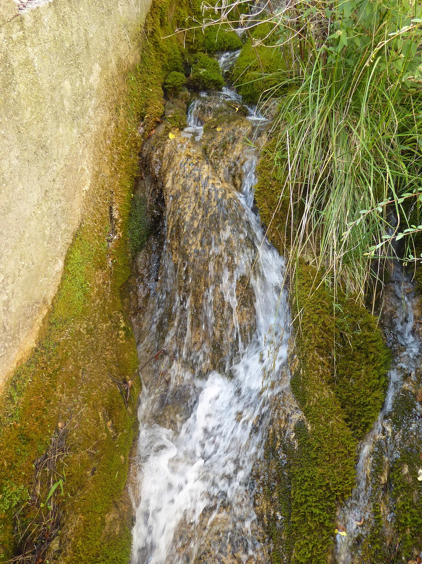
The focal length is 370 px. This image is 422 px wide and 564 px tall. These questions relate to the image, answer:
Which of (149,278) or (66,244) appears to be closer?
(66,244)

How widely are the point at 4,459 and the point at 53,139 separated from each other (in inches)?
80.4

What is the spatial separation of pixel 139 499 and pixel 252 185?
2.49 metres

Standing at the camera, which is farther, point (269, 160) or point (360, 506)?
point (269, 160)

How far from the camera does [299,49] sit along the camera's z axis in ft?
9.06

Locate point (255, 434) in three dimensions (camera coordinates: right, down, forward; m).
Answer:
(0.30, 1.03, 2.44)

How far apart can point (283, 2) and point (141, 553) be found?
172 inches

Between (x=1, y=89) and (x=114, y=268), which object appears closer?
(x=1, y=89)

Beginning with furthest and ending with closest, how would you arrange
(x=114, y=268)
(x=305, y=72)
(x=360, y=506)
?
(x=114, y=268)
(x=305, y=72)
(x=360, y=506)

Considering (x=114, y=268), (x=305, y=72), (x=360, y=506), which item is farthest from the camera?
(x=114, y=268)

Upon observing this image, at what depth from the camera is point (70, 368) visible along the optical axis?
257 cm

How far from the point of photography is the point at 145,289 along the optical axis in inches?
132

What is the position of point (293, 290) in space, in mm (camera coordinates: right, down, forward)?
(569, 59, 2517)

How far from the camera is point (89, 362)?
8.80ft

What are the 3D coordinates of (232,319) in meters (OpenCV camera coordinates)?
(0.17, 0.30, 2.87)

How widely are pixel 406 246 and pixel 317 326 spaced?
83cm

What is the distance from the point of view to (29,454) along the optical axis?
2227 millimetres

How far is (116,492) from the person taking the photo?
2.48 m

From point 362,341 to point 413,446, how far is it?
650 millimetres

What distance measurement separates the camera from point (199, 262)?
2961 millimetres

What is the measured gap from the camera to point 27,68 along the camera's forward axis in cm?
230

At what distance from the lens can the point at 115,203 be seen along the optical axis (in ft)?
10.3

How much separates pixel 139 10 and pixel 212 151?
1.56 metres
